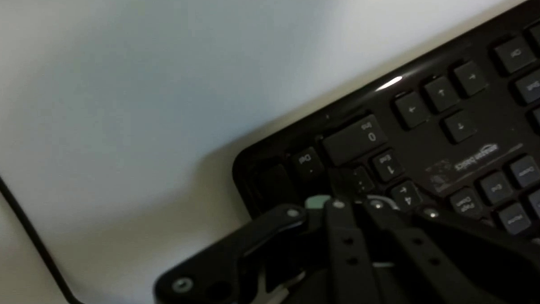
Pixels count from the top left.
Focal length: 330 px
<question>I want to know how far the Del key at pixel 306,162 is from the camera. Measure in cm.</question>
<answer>I'd say 17.4cm.</answer>
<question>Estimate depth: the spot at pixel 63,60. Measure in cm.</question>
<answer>18.8cm, roughly.</answer>
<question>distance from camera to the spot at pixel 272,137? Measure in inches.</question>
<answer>Looks like 7.1in.</answer>
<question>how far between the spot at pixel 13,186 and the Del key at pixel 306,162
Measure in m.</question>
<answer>Somewhere around 0.162m.</answer>
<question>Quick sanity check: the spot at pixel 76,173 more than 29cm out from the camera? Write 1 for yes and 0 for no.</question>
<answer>0</answer>
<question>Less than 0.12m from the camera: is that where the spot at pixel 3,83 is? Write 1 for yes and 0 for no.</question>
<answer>0</answer>
